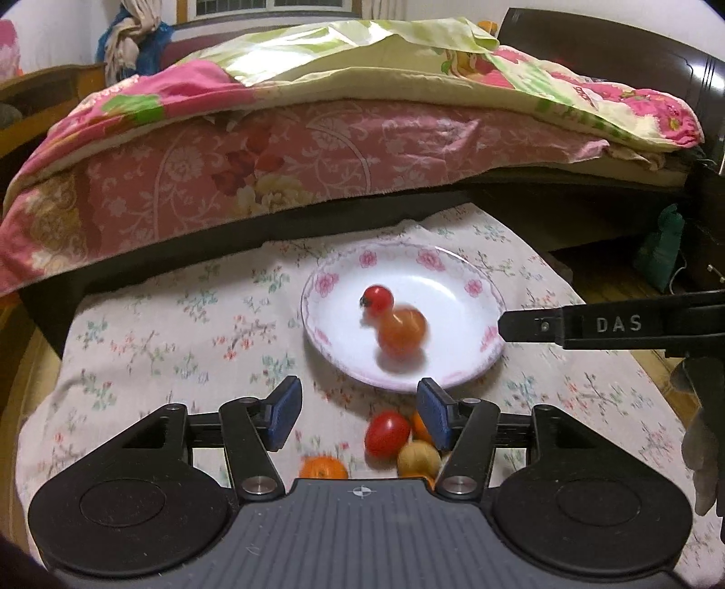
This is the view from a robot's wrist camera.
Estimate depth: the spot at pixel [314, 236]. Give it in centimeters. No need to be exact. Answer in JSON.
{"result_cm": 41}
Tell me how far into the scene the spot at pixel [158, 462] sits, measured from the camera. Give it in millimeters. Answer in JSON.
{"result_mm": 61}
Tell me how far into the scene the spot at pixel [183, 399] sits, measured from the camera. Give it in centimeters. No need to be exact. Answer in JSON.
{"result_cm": 25}
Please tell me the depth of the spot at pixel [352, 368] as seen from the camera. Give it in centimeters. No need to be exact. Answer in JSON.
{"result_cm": 25}
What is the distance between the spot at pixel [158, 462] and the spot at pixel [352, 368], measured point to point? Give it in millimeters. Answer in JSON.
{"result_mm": 194}
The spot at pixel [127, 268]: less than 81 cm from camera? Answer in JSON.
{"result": true}
